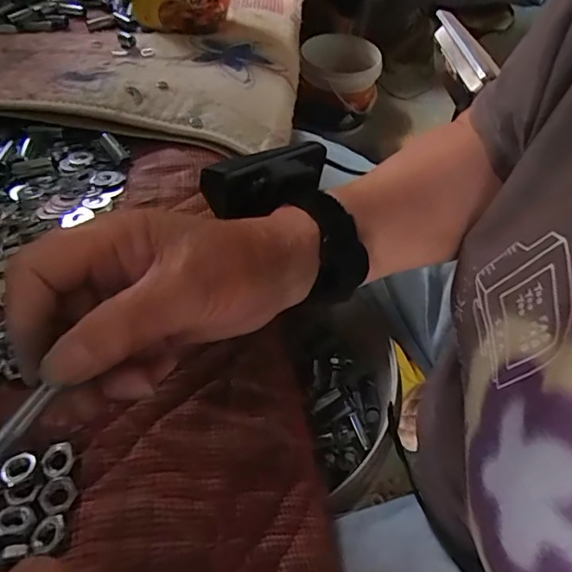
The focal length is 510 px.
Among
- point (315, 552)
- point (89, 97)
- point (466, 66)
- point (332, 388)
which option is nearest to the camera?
point (315, 552)

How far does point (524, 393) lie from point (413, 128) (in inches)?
48.38

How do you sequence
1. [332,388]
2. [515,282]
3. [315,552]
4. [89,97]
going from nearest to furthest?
[515,282]
[315,552]
[89,97]
[332,388]

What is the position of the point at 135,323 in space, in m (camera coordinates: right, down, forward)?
(-0.055, 0.013, 0.192)

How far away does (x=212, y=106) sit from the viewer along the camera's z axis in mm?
456

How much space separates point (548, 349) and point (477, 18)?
4.385 ft

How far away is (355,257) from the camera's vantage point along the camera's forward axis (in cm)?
25.8

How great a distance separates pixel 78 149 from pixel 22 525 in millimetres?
299

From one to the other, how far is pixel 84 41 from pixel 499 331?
54.7cm

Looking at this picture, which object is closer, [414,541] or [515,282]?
[515,282]

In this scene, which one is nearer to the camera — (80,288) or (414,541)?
(80,288)

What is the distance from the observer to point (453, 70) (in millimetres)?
783

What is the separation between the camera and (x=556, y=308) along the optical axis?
0.22 m

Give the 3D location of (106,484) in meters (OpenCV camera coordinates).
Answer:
(-0.091, 0.099, 0.273)

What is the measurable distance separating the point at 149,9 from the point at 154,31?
3.0 cm

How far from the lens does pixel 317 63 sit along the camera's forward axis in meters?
1.18

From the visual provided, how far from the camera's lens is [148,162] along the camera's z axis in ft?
1.41

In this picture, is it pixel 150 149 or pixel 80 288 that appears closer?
pixel 80 288

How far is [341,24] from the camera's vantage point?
4.189 feet

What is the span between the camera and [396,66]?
1.46 meters

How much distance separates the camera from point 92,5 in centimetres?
64.5

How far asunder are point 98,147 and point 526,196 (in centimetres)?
35.4

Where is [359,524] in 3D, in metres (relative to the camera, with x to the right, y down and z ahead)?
(0.052, 0.167, 0.382)
